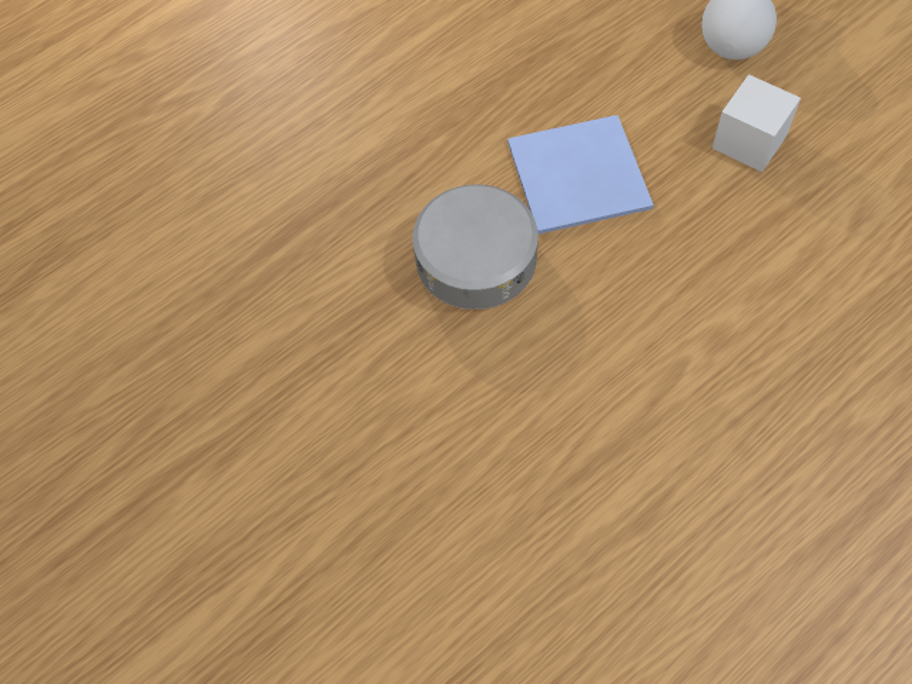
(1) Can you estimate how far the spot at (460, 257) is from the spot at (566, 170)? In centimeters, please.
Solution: 12.3 cm
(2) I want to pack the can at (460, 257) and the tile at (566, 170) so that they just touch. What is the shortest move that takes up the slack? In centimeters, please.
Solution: 0.6 cm
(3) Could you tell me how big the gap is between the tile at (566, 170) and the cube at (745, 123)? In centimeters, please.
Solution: 5.9 cm
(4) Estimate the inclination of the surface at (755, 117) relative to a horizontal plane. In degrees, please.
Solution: 1 degree
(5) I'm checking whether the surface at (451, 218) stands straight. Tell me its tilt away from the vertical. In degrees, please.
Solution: 90 degrees
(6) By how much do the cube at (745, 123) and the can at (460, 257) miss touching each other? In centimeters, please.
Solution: 15.5 cm
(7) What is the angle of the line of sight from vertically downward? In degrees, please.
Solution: 28 degrees
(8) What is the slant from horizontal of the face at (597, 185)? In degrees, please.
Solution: 0 degrees
